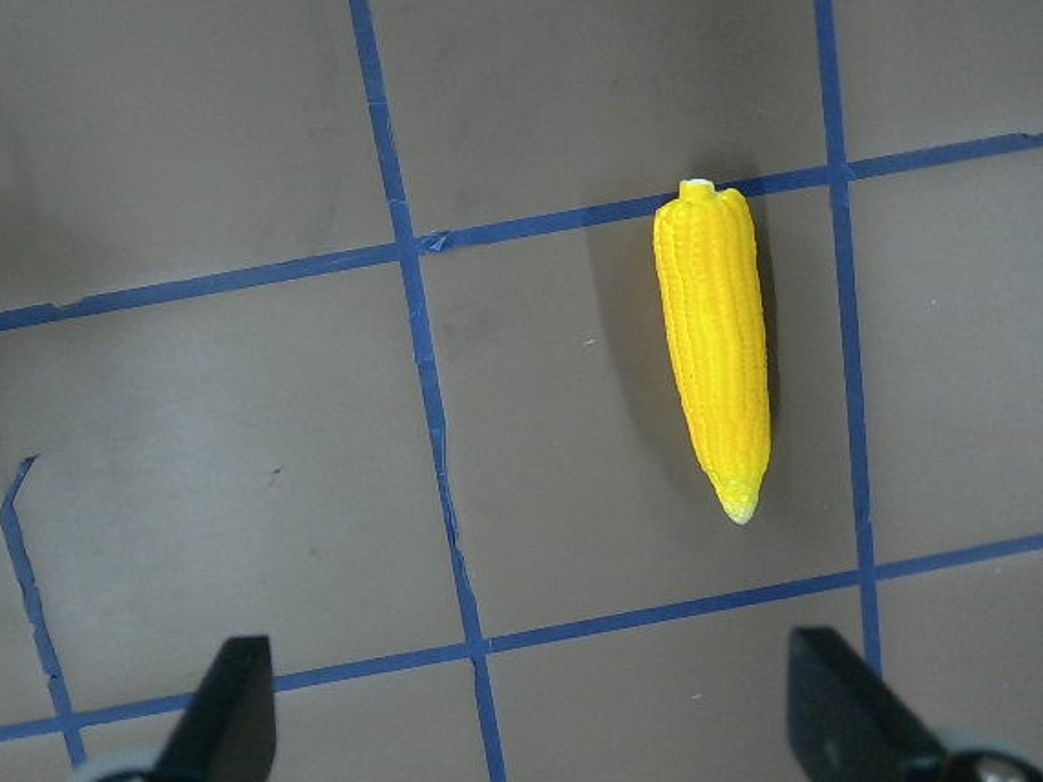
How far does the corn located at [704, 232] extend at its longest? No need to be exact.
19 centimeters

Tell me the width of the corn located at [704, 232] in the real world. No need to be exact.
5 centimeters

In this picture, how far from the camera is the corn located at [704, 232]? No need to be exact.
42 centimeters

